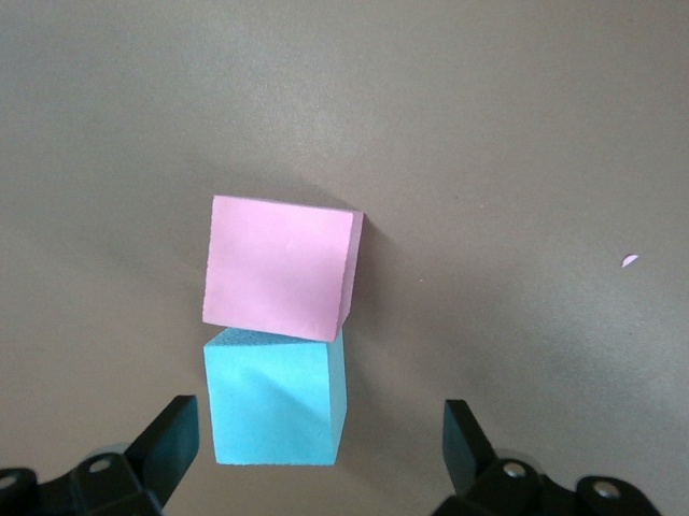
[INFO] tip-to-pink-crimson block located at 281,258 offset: 19 millimeters left, 62 millimeters up, 28 millimeters forward.
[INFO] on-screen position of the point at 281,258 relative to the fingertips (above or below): Above.
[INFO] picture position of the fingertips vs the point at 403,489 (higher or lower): Higher.
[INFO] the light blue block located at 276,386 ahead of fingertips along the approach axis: 31 millimeters.
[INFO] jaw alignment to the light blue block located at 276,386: 23 millimeters left, 1 millimeter up.
